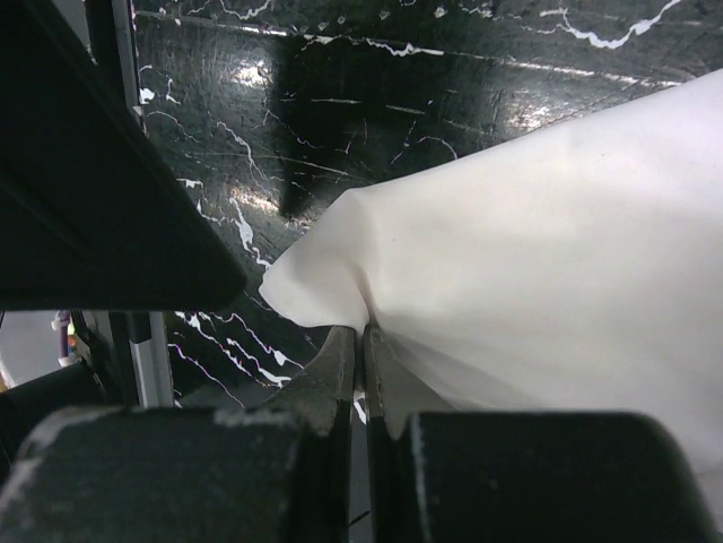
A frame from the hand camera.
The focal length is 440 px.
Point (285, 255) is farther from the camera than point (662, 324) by 5.6 centimeters.
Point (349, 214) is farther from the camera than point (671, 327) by 4.8 centimeters.
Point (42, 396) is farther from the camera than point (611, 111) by 21.2 centimeters.
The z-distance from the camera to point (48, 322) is 43.4 centimeters.
